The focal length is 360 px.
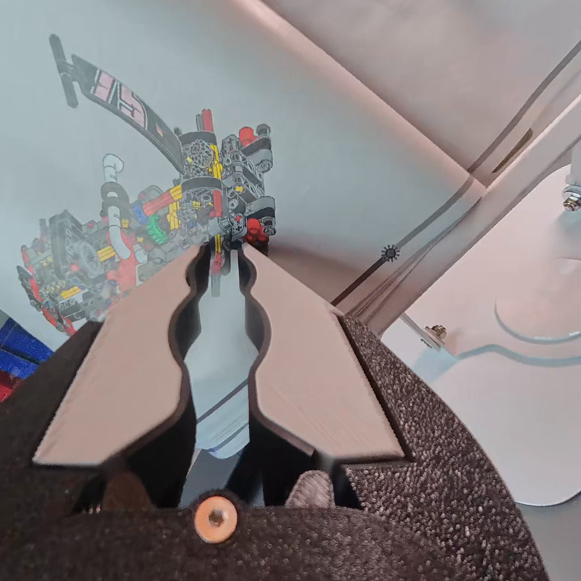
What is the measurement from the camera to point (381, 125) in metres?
0.133

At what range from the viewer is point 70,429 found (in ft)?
0.205

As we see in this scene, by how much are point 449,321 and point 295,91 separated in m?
0.243

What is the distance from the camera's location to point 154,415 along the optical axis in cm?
6.7

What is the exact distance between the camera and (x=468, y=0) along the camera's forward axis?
0.134 metres

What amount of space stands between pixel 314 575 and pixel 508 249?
32.3 centimetres

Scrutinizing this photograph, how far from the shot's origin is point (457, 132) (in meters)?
0.139

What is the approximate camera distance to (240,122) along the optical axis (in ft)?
0.433

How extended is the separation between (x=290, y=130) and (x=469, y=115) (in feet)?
0.205

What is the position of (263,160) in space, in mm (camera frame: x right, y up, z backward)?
(-12, 49, -136)

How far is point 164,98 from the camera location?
0.130m

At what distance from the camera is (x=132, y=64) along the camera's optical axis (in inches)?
4.97

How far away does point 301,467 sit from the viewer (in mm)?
73

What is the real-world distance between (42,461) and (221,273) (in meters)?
0.098

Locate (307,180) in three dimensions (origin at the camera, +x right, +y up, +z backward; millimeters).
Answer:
(5, 42, -138)

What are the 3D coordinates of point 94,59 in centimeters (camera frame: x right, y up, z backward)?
(-7.5, 8.8, -12.6)
